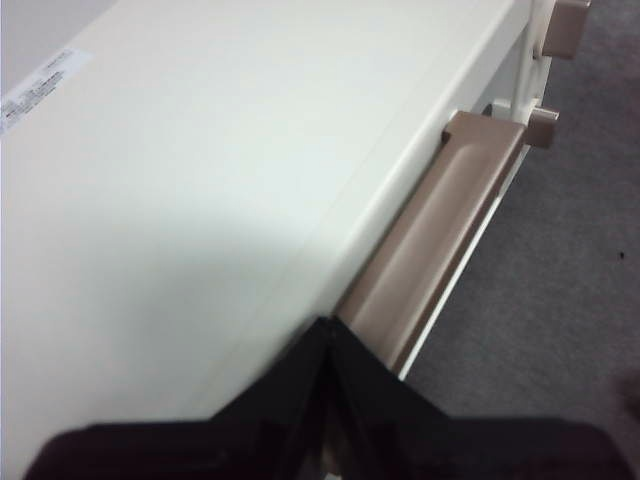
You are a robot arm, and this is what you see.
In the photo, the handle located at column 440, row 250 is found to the right of the gripper.
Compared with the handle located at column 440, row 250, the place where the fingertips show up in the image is lower.
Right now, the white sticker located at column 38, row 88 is 19.9 cm from the gripper tips.
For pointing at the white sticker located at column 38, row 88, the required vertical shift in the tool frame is up.
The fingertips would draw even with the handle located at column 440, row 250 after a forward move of 2.3 cm.
